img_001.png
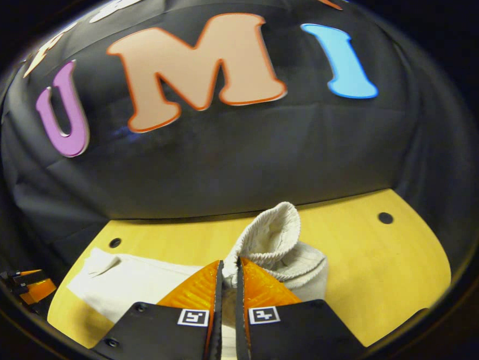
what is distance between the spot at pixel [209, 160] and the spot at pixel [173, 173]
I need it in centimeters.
8.8 cm.
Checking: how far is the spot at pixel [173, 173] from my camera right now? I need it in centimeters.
36.1 cm.
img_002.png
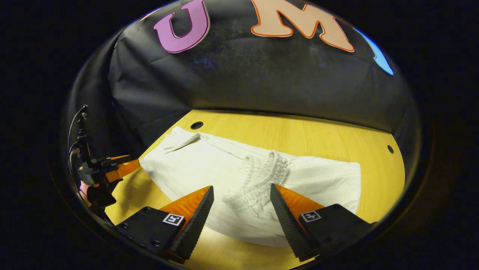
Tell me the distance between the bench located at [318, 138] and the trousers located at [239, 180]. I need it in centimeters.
30.1 cm.
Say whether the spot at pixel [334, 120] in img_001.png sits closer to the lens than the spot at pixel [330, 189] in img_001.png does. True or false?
True.
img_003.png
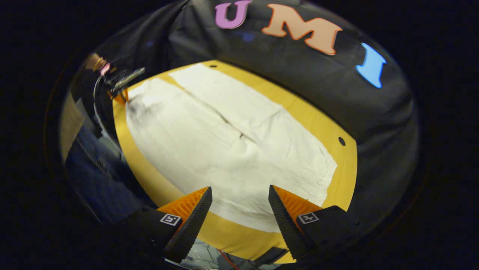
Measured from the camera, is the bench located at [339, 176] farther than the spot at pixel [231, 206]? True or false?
True.
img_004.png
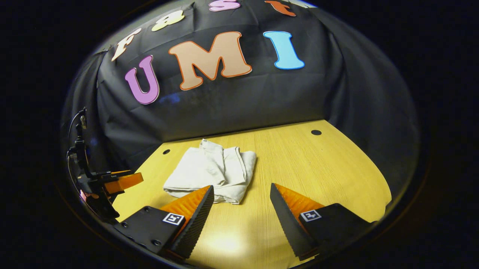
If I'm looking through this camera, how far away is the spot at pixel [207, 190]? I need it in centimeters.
13.3 cm.
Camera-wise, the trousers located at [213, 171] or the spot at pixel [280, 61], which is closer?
The trousers located at [213, 171].
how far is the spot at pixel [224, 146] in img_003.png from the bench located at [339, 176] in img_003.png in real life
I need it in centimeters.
36.9 cm.
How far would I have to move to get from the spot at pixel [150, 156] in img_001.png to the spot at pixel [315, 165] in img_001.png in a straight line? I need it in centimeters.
36.1 cm.
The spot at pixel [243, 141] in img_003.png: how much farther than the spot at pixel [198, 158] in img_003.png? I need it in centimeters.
4.2 cm.
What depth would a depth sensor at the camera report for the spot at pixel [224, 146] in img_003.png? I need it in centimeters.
26.0 cm.
